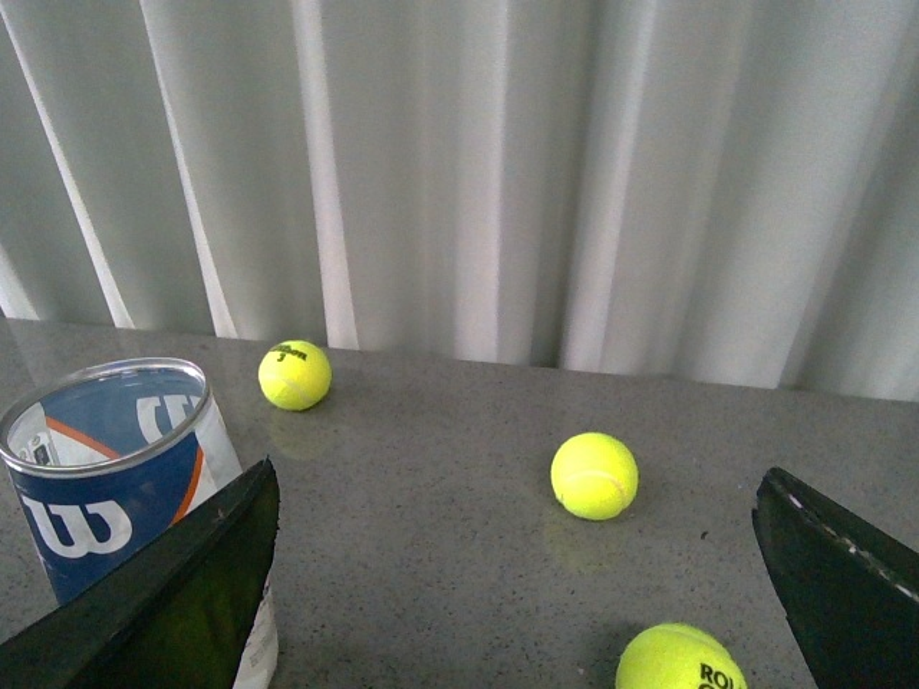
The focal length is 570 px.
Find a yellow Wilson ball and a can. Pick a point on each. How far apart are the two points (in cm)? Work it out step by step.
Yellow Wilson ball: at (595, 470), depth ≈ 42.3 cm
Can: at (81, 481), depth ≈ 19.7 cm
Offset across the image ≈ 23.6 cm
Depth offset = 42.3 - 19.7 = 22.6 cm
Straight-line distance = √(offset across the image² + depth offset²) = √(23.6² + 22.6²) = 32.7 cm
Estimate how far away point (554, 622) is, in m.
0.381
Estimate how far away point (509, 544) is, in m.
0.438
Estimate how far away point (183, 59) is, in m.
0.525
